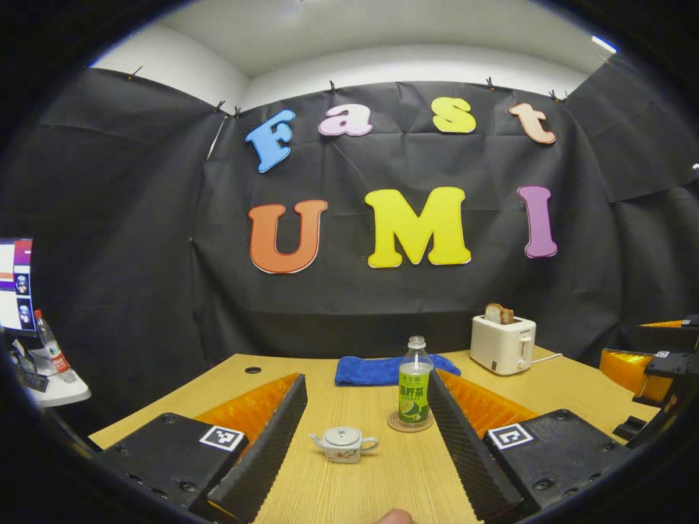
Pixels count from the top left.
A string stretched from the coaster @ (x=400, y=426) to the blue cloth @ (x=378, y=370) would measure 26.1 cm.
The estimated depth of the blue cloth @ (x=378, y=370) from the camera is 62.5 cm.
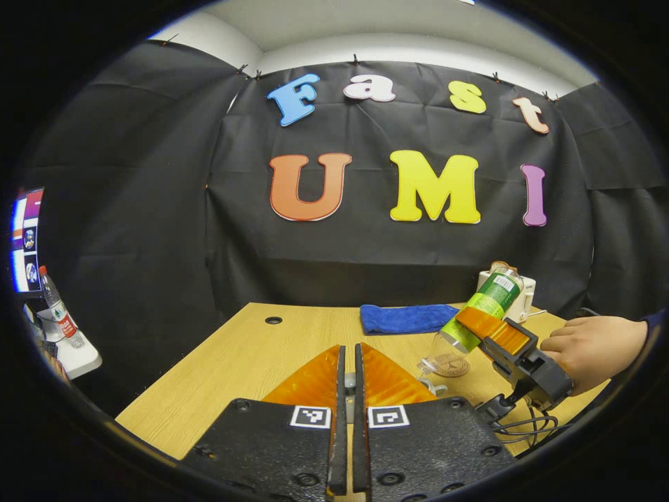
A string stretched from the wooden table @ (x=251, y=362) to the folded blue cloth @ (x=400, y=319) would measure 42.6 cm.
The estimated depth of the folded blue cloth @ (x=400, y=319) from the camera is 60.0 cm.
